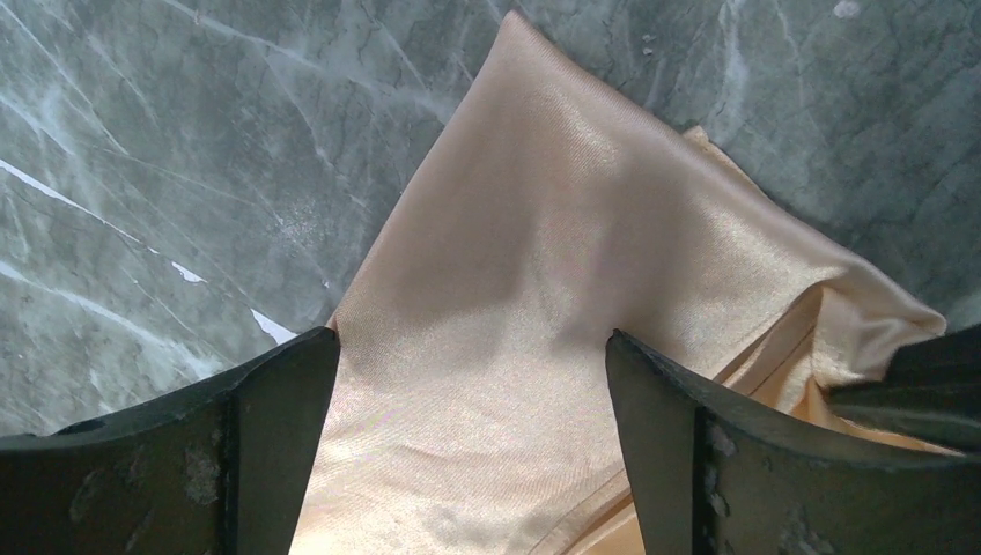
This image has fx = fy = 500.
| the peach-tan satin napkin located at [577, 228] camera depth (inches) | 5 |
